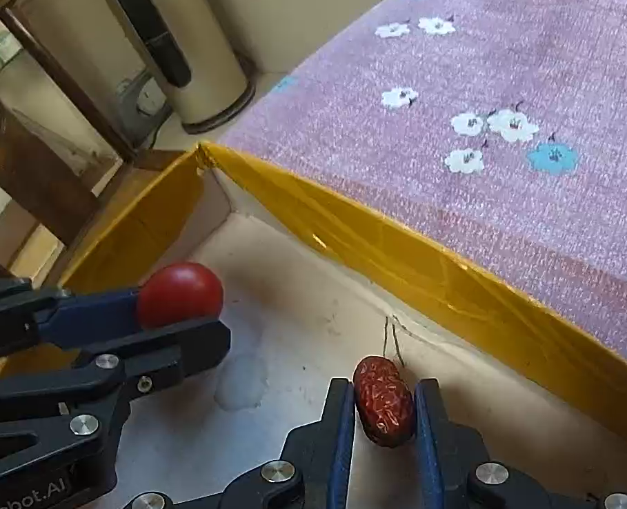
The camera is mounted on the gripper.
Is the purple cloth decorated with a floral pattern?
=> Yes, it is.
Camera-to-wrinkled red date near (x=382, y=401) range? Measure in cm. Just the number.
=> 10.9
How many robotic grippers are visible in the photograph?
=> Two grippers
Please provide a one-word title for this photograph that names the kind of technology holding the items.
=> Robotics
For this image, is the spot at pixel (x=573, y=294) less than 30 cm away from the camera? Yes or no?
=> Yes
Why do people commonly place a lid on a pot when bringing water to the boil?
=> A lid traps heat and steam, so the water boils more quickly.
